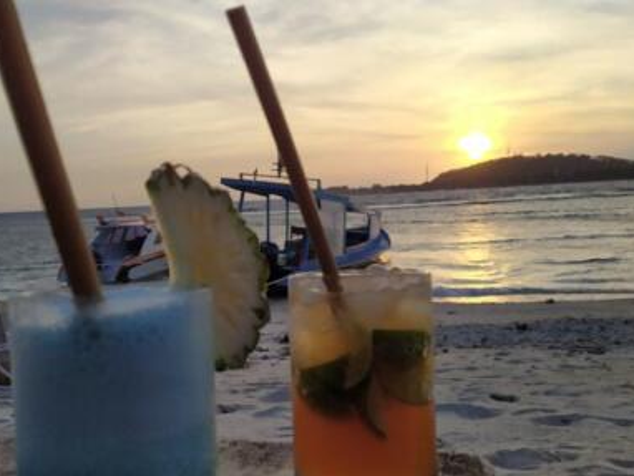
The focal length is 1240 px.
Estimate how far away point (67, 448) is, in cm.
42.9
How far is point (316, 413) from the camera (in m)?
0.520
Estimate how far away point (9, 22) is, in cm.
39.6
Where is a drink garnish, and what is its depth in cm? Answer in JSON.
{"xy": [213, 257], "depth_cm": 48.0}
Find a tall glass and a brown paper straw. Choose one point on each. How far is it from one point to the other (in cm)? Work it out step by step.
Tall glass: at (364, 407), depth ≈ 51.1 cm
Brown paper straw: at (282, 140), depth ≈ 50.5 cm
Offset in the image plane ≈ 11.4 cm
Depth offset = 51.1 − 50.5 = 0.6 cm
Total distance = √(offset in the image plane² + depth offset²) = √(11.4² + 0.6²) = 11.4 cm
